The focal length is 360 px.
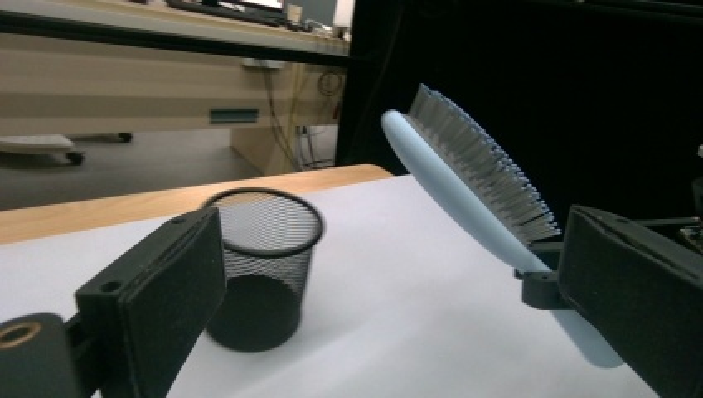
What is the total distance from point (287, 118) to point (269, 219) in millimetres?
1427

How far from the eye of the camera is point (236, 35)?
1307mm

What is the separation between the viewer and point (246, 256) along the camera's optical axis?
224mm

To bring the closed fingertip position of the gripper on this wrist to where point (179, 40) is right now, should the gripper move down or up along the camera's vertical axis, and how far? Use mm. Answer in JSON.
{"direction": "up", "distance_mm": 430}

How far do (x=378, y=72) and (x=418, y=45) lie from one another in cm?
19.9

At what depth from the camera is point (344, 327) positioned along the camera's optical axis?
1.020 ft

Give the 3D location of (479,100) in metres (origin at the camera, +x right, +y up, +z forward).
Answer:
(0.495, 0.376, 1.371)

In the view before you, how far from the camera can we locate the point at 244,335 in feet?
0.862

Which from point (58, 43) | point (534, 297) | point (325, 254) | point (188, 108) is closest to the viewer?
point (534, 297)

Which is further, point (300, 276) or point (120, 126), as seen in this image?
point (120, 126)

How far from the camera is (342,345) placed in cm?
29.4

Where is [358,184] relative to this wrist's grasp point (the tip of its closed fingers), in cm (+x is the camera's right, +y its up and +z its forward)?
(0.3, 2.8, 46.8)

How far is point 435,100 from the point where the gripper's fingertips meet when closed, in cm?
10.1

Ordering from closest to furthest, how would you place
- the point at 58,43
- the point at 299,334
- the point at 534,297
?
the point at 534,297
the point at 299,334
the point at 58,43

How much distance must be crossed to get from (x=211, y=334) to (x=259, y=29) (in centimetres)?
136.3

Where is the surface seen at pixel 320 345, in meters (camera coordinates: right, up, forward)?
(-0.024, -0.119, 0.290)

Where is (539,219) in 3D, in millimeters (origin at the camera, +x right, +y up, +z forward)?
(104, -12, 196)

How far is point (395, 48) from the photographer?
1.393 metres

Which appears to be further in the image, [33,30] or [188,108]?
[188,108]

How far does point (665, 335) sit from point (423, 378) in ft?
0.807

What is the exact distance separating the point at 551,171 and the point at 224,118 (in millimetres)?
1248

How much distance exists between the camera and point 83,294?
0.055 metres

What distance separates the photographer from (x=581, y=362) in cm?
33.2

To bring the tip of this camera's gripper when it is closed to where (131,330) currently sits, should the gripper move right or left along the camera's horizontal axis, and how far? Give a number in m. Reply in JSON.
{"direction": "left", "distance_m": 0.046}

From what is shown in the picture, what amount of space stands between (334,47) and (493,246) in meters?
1.568

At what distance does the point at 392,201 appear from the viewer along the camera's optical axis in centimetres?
55.2
